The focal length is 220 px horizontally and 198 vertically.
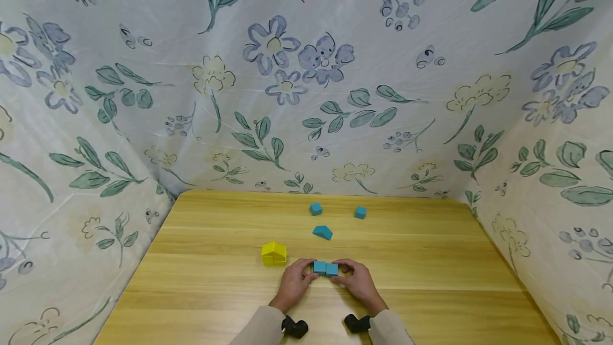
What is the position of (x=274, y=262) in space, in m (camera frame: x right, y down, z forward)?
(-0.072, 0.259, 0.579)

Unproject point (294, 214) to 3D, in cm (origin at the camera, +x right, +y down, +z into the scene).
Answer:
(-2.5, 14.8, 71.4)

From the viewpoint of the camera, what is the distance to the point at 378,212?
2.407 ft

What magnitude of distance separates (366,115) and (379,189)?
327 mm

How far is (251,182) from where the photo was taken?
0.75m

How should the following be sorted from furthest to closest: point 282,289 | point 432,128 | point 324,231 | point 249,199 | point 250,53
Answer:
1. point 249,199
2. point 324,231
3. point 432,128
4. point 282,289
5. point 250,53

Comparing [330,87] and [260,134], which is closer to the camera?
[330,87]

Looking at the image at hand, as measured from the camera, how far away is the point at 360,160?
0.68 meters

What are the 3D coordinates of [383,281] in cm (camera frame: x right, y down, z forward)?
(20.1, 30.0, 55.9)

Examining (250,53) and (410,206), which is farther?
(410,206)

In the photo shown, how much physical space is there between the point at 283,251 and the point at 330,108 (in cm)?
40.8

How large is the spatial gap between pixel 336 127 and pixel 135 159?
55.2 centimetres

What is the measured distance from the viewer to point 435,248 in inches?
25.02

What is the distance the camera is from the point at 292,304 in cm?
48.6

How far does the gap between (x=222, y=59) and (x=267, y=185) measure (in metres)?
0.43

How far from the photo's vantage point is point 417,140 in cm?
61.8

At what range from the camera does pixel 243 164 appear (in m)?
0.68

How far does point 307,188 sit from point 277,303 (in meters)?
0.39

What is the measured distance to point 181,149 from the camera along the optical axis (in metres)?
0.67

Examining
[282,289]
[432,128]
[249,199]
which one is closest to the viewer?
[282,289]

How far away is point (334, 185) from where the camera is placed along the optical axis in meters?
0.76

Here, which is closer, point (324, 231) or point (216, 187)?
point (324, 231)

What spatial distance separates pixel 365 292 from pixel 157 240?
0.56 m
